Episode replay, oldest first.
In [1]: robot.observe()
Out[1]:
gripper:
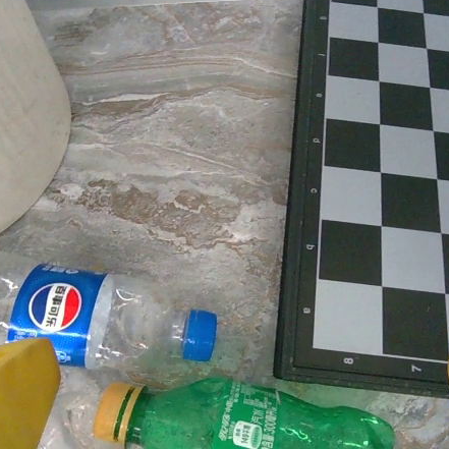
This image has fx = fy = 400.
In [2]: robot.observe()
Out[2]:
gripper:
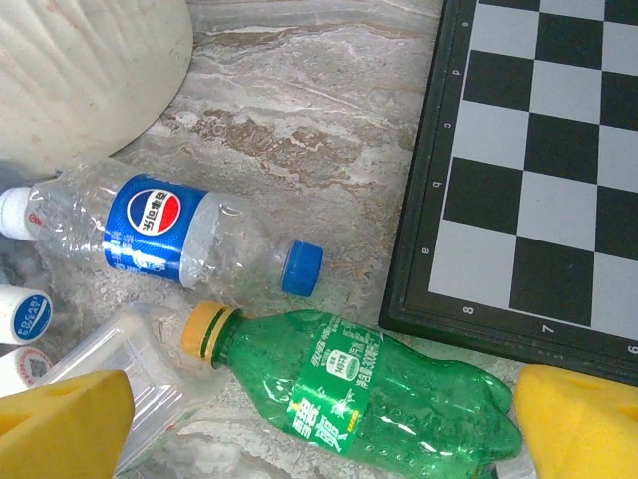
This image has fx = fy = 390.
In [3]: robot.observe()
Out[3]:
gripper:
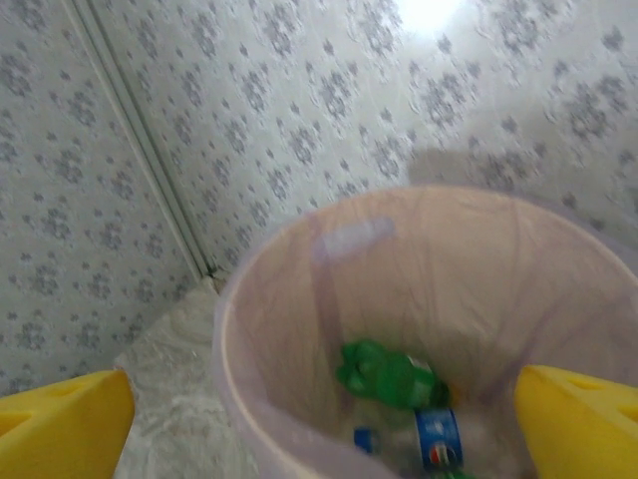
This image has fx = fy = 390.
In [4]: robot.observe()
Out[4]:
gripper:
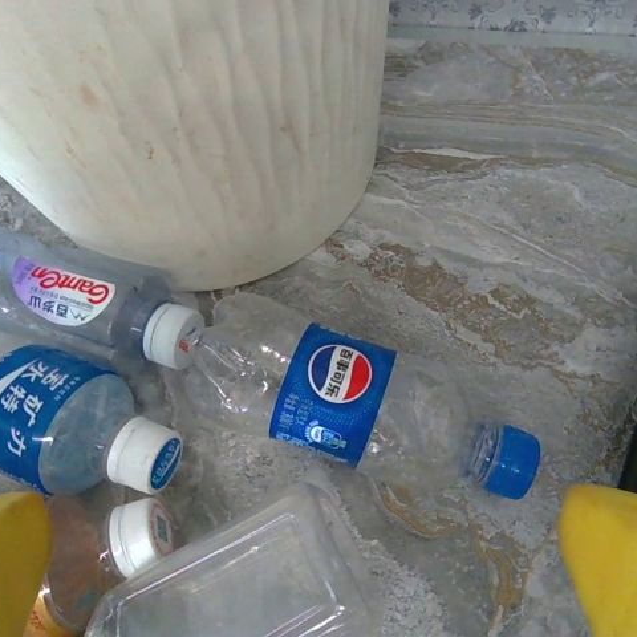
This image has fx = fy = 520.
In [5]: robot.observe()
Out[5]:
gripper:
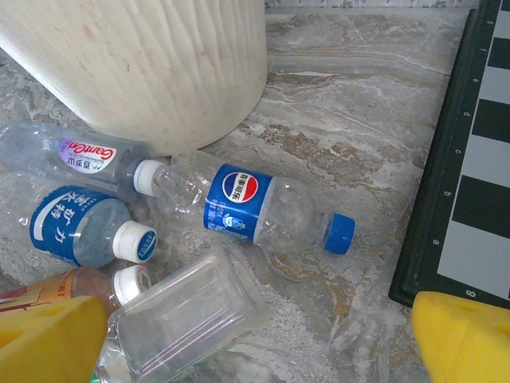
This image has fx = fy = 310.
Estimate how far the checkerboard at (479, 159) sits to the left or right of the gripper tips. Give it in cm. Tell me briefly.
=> My estimate is 16.9 centimetres right.
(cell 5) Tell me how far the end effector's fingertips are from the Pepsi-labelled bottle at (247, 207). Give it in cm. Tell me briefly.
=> Close to 13.6 centimetres.
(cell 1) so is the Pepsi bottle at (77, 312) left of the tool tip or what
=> Yes
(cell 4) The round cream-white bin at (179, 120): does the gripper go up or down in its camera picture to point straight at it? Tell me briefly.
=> It's up.
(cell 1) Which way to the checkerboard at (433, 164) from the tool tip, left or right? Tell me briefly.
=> Right, as far as I can tell.
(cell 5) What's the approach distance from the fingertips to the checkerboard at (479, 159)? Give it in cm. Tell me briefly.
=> 15.1 centimetres.
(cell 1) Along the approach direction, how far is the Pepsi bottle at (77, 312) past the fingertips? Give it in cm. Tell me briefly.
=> Around 10.1 centimetres forward.
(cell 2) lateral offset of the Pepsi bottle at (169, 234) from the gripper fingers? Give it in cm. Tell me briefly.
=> 7.7 centimetres left or so.
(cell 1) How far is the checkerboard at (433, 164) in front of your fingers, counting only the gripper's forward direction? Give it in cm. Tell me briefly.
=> Around 19.4 centimetres forward.
